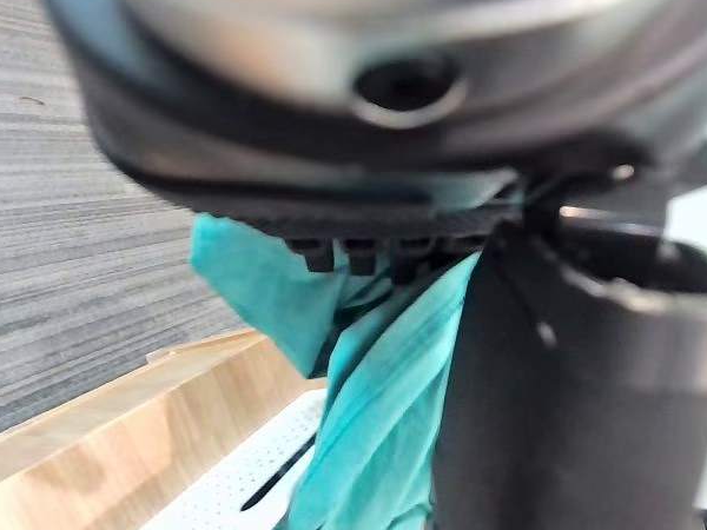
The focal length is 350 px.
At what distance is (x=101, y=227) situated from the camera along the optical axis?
0.747 meters

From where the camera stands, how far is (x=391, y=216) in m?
0.066

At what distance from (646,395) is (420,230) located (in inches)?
1.82

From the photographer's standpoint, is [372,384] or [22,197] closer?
[372,384]

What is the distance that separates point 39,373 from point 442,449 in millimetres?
816

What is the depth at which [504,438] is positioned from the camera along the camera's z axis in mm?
50

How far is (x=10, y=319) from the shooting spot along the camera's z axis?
0.615 m

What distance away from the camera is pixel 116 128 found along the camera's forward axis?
5.5cm

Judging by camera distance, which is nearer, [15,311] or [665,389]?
[665,389]

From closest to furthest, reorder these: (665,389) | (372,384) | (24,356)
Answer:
(665,389), (372,384), (24,356)

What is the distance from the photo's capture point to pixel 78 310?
69.0cm

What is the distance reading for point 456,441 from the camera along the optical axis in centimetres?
6.2

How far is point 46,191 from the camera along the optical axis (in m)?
0.695

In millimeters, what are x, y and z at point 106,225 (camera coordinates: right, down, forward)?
(-509, -80, 753)

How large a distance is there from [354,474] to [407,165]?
0.305 feet

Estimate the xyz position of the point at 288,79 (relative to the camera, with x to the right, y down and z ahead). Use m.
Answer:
(-0.008, -0.022, 0.044)

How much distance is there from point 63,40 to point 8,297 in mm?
805

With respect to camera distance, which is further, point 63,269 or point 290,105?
point 63,269

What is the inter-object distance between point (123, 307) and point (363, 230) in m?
0.829

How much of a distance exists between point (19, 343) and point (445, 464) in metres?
0.819

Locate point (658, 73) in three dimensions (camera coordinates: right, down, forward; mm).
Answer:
(36, -23, 41)

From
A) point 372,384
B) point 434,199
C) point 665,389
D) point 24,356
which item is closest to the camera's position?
point 665,389

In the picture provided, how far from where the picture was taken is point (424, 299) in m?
0.103
